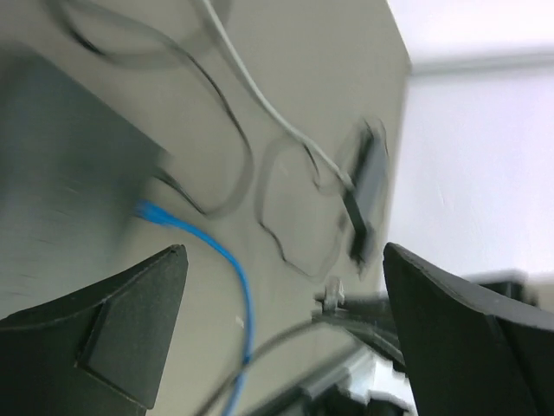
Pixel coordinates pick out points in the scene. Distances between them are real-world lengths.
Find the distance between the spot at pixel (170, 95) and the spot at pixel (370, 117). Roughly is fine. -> 483 millimetres
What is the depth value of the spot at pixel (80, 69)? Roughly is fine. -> 208 millimetres
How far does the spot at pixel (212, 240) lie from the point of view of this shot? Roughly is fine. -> 322 millimetres
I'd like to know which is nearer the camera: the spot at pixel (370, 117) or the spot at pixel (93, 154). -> The spot at pixel (93, 154)
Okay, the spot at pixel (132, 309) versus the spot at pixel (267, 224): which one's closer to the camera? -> The spot at pixel (132, 309)
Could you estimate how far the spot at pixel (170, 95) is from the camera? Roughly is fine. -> 266 millimetres
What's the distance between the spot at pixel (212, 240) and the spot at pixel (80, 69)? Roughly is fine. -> 174 millimetres
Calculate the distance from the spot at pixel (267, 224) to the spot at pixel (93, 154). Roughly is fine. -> 230 millimetres
